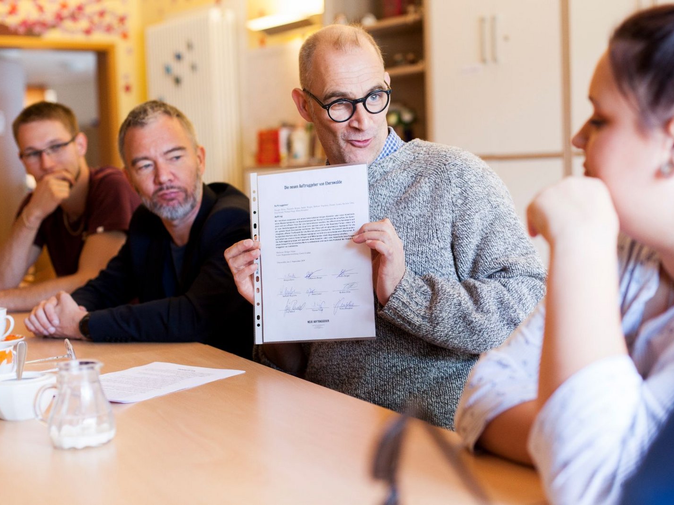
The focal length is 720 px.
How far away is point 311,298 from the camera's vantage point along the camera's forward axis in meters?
1.39

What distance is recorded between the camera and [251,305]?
189cm

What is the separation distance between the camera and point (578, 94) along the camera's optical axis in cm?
340

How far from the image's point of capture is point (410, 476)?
84 centimetres

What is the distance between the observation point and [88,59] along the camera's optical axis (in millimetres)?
9170

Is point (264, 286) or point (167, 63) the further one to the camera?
point (167, 63)

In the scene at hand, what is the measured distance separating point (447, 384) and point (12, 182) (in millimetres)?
6978

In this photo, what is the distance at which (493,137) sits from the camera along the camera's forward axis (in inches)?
148

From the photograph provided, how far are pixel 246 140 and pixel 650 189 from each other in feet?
18.4

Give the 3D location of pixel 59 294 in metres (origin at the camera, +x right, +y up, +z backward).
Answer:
(-0.74, -0.11, -1.92)

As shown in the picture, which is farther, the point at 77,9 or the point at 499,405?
the point at 77,9

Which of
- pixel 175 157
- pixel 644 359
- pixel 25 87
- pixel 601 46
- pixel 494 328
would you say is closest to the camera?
pixel 644 359

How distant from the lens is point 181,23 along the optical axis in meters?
6.16

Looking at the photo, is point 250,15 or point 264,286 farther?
point 250,15

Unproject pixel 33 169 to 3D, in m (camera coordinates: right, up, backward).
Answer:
(-1.29, 0.35, -3.06)

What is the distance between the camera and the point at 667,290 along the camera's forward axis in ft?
2.73

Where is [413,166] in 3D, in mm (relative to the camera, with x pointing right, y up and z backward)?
(175, 197, -1624)

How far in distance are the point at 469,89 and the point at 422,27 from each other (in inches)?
32.1

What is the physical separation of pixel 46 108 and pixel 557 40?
238 centimetres

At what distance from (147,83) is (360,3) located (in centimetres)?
276

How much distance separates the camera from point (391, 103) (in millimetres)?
4662

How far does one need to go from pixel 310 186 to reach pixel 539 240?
2.39m

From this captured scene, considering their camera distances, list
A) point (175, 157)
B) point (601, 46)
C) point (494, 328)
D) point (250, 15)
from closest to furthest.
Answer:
point (494, 328) < point (175, 157) < point (601, 46) < point (250, 15)
